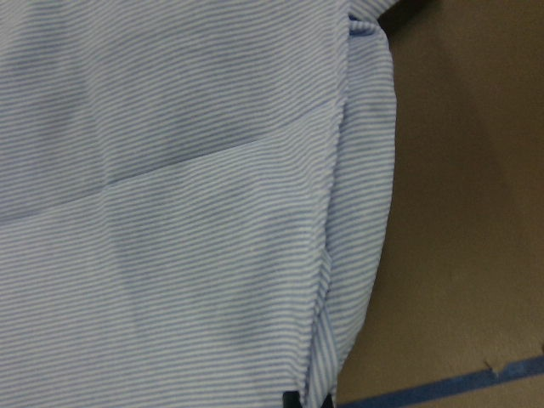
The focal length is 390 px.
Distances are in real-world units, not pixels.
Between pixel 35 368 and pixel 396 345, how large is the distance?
192 millimetres

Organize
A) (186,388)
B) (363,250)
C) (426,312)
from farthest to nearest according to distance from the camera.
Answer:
(426,312), (186,388), (363,250)

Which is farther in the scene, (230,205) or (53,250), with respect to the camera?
(53,250)

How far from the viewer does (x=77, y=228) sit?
0.713ft

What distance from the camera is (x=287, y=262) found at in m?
0.169

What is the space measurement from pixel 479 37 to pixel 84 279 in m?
0.236

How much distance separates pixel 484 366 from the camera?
7.89 inches

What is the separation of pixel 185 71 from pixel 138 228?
0.084m

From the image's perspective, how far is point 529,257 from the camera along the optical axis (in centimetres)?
19.5

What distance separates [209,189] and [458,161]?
12.5 cm

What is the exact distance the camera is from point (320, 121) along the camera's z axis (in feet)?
0.573

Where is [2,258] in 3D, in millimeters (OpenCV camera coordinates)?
(-154, 32, 223)

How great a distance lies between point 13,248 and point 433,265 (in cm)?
23.2

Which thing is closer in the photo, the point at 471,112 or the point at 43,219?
the point at 471,112

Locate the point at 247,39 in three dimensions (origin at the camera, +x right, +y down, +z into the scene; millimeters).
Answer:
(-12, -80, 193)

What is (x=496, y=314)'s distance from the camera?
199 mm

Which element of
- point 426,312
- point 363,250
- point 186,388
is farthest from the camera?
point 426,312

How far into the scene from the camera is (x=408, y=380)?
0.684ft

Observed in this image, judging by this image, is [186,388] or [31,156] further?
[31,156]

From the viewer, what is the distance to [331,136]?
6.59 inches

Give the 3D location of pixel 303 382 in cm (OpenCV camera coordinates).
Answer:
(1.2, 6.9, 15.1)

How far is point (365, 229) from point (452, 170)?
69 mm

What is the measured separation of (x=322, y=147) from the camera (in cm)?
17.0
